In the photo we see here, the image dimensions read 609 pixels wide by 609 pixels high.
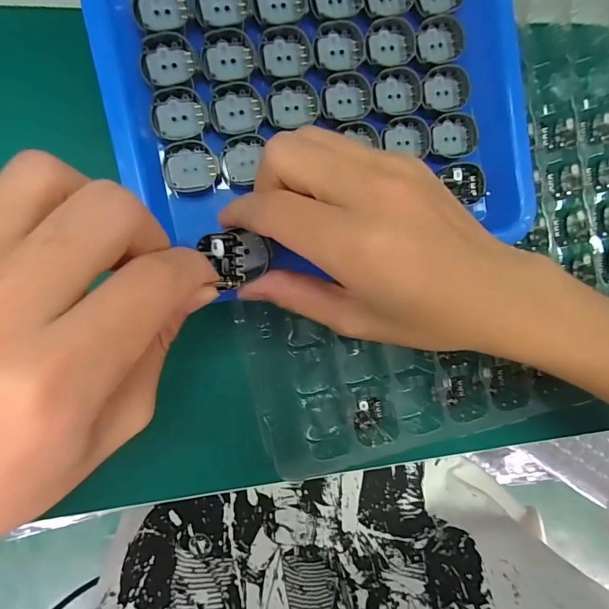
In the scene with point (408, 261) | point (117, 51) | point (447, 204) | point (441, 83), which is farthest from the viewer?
point (441, 83)

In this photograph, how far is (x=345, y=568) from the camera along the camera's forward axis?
28.7cm

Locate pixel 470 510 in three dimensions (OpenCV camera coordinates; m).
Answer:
(0.131, 0.162, 0.311)

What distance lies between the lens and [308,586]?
10.72 inches

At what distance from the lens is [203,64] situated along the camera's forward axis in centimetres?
20.3

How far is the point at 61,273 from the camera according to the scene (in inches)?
3.77

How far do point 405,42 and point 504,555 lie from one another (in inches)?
12.57

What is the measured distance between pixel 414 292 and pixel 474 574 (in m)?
0.229

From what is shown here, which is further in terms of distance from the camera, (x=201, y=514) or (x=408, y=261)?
(x=201, y=514)

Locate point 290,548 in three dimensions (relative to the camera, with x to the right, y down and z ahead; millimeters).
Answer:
(-10, 175, 284)

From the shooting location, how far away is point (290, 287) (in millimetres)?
171

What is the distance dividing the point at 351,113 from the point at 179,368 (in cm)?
17.6

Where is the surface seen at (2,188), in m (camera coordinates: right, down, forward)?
(-0.078, -0.030, 0.102)

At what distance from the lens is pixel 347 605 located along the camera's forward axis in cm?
26.6

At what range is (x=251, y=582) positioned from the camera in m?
0.263

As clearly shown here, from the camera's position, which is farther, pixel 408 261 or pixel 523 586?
pixel 523 586

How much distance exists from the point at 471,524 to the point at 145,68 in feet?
1.172

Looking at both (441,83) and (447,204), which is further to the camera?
(441,83)

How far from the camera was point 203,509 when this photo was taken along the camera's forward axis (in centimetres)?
29.5

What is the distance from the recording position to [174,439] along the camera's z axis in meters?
0.228

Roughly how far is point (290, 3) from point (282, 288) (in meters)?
0.156

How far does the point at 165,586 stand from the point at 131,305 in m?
0.221

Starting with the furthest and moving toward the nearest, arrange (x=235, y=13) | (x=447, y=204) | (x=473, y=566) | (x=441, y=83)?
(x=473, y=566) > (x=441, y=83) > (x=235, y=13) > (x=447, y=204)
